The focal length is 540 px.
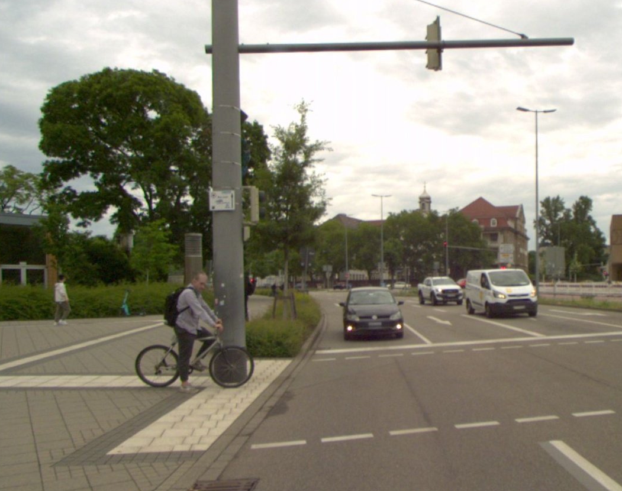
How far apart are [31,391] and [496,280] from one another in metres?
17.7

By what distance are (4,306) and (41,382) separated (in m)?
15.9

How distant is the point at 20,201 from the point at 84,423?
81.5 meters

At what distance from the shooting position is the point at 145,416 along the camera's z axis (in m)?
7.27

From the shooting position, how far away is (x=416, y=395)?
777 centimetres

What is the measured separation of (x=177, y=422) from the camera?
6.96 m

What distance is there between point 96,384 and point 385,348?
673 cm

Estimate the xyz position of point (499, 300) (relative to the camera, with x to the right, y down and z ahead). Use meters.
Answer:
(7.41, 2.11, 19.70)

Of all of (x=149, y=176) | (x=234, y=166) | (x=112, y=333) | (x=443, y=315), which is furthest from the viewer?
(x=149, y=176)

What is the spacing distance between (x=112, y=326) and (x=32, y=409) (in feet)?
43.5

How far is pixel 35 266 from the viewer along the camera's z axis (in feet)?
104

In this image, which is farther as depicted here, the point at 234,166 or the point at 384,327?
the point at 384,327

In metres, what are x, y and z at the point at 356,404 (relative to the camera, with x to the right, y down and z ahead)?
(0.71, 2.25, 7.45)

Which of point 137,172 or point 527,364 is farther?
point 137,172

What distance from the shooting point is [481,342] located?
1348cm

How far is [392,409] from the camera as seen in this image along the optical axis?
704 centimetres

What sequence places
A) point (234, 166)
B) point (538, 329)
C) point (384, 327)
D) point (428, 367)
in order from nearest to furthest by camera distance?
point (234, 166)
point (428, 367)
point (384, 327)
point (538, 329)

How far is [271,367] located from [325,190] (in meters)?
8.63

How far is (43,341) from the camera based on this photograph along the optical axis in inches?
614

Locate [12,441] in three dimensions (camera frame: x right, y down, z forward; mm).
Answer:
(-3074, 2124, 6314)

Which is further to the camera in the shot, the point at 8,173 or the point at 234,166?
the point at 8,173

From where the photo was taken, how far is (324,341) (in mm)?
15902

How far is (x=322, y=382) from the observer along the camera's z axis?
9.36 metres
